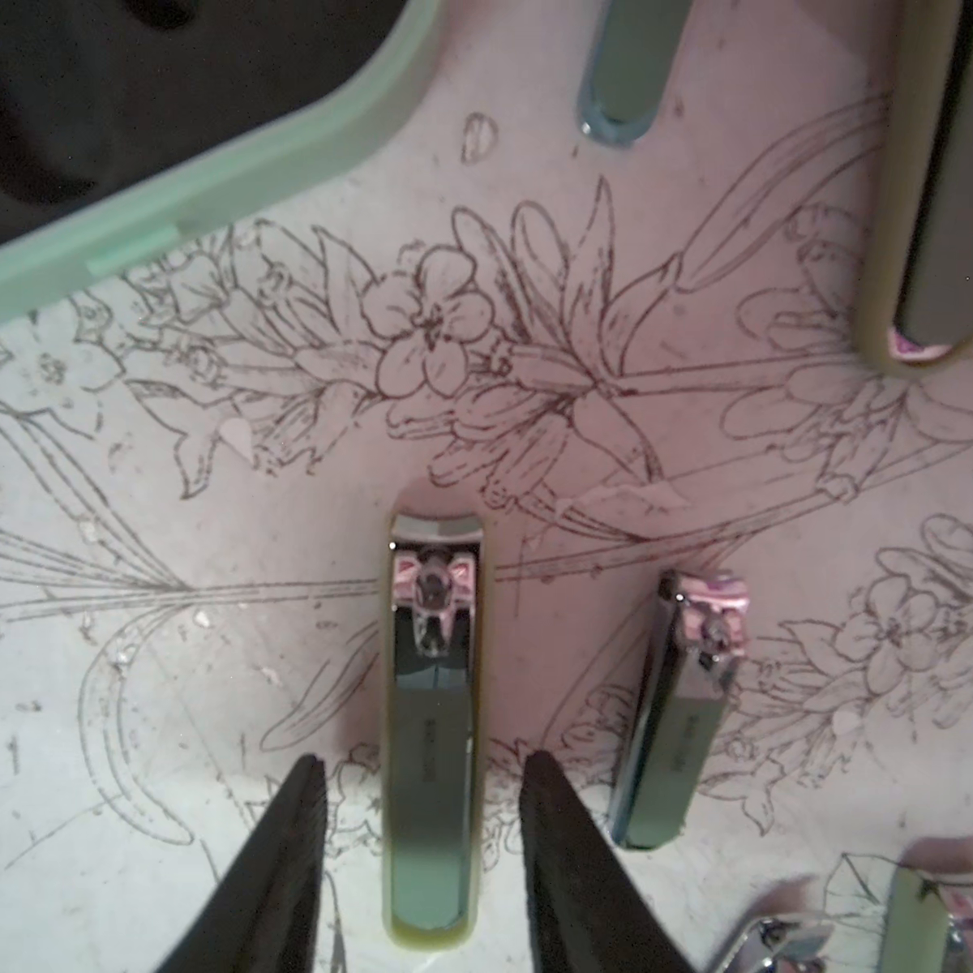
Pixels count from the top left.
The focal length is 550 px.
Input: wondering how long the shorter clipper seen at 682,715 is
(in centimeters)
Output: About 5.4 centimeters.
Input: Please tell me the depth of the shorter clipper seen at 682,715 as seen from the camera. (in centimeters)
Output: About 9.4 centimeters.
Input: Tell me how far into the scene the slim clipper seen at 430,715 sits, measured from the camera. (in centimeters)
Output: About 9.0 centimeters.
